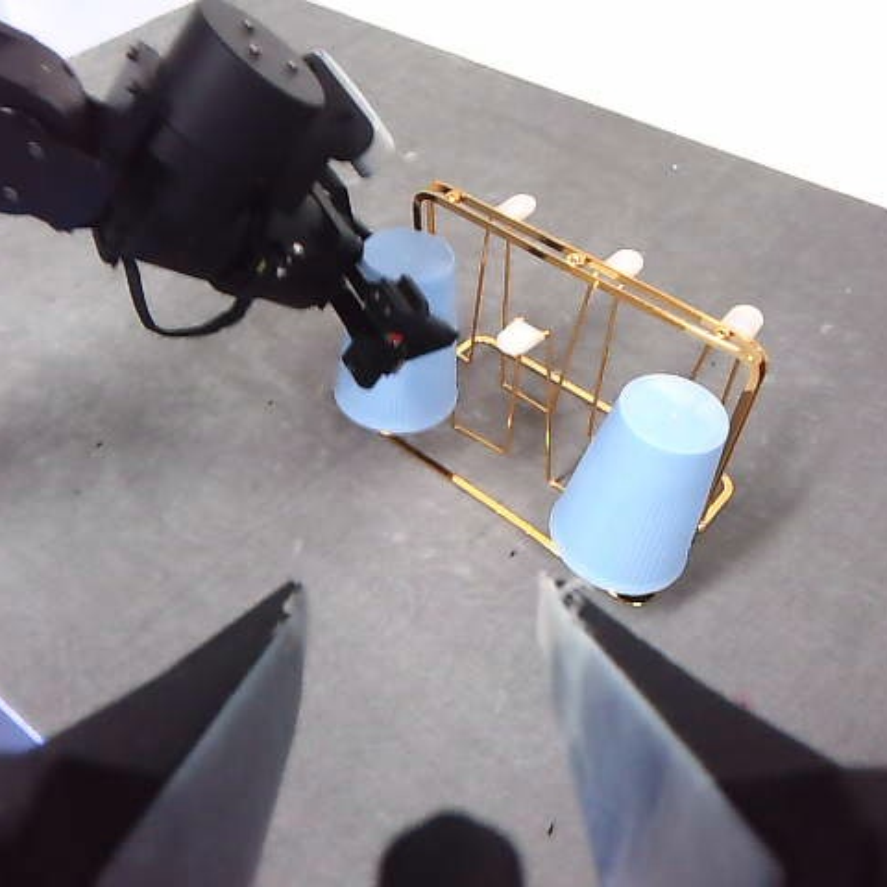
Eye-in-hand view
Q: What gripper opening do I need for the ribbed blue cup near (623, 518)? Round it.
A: 7 cm
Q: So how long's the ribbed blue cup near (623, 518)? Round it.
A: 13 cm
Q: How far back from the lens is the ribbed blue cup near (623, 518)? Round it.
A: 44 cm
